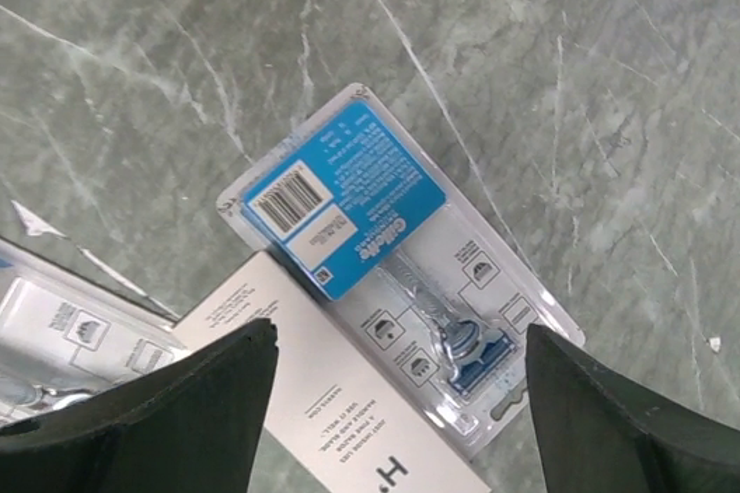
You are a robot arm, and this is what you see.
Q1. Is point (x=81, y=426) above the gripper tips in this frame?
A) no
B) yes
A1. A

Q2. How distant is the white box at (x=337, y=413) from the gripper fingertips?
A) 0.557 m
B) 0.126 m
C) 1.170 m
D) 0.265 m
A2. B

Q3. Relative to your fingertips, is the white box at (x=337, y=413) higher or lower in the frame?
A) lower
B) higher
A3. A

